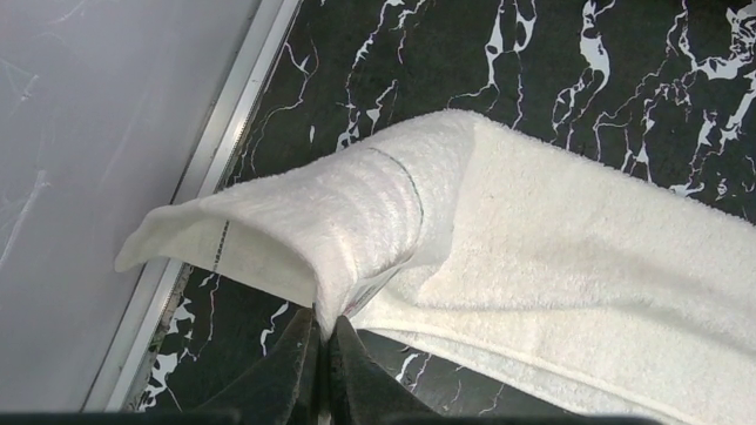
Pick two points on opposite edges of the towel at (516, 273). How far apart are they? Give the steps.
Physical size ~ 14.6 cm
Edge pixels: (482, 373), (560, 149)
Apparent size = sqrt((560 - 482)**2 + (373 - 149)**2) = 237 px
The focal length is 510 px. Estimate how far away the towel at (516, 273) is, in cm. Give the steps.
Depth = focal length * physical size / apparent size = 510 * 14.6 / 237 = 31.4 cm
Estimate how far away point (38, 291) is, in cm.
21.0
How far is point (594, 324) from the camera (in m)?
0.317
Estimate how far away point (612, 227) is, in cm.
30.5
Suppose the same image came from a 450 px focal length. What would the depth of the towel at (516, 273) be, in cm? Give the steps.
Depth = focal length * physical size / apparent size = 450 * 14.6 / 237 = 27.7 cm
